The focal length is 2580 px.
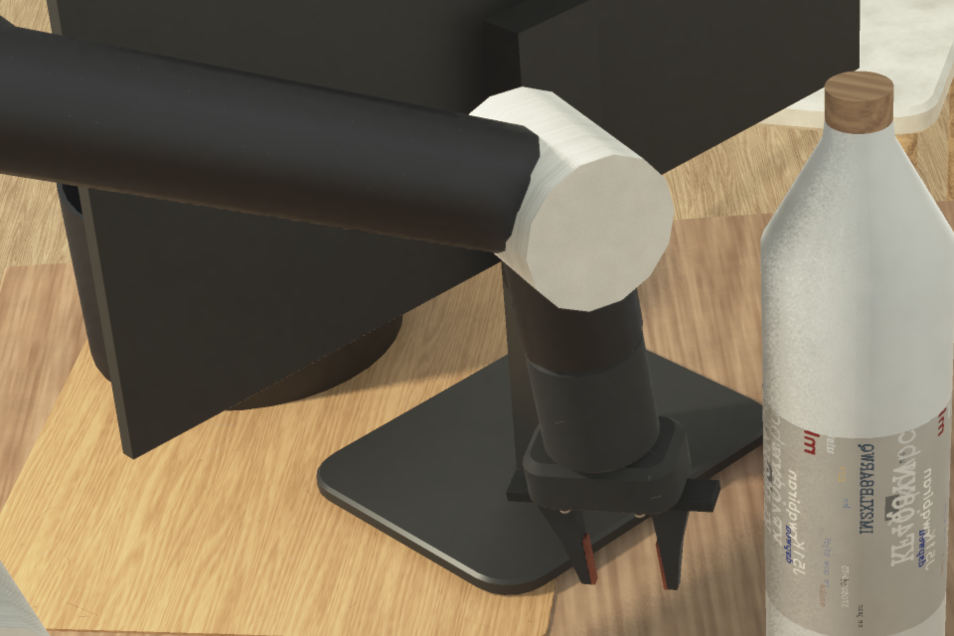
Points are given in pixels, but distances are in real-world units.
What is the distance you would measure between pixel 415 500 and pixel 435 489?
1.4 cm

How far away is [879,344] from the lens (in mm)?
1147

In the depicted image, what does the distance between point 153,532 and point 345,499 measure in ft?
0.350

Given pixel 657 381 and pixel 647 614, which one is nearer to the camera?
pixel 647 614

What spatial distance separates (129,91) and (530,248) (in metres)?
0.179

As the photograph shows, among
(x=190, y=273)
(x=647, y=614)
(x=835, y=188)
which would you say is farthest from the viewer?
(x=647, y=614)

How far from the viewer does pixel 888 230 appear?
3.714 feet

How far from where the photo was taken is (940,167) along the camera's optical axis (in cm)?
329.6

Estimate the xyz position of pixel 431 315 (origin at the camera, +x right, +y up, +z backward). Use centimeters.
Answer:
(-2.8, 0.2, -159.0)

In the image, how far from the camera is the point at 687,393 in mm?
1477

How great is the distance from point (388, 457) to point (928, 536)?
34.7cm

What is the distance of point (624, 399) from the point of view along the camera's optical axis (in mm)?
1085

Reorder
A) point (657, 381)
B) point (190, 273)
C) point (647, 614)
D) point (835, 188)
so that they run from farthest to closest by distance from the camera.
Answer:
point (657, 381) → point (647, 614) → point (190, 273) → point (835, 188)

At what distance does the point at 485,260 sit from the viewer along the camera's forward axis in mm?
1351

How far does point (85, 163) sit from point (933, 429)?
45.3 centimetres

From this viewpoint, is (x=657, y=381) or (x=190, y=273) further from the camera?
(x=657, y=381)

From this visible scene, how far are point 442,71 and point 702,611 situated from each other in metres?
0.306

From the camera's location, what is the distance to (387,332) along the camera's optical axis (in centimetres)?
155.4

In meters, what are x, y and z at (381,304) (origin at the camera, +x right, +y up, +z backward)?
(-0.048, 0.007, -1.307)

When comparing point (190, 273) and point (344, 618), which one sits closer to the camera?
point (190, 273)

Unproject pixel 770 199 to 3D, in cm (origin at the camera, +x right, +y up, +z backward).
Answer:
(37.0, 15.0, -325.6)

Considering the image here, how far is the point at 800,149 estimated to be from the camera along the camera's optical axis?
336.4 centimetres

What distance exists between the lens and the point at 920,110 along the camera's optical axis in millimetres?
2443
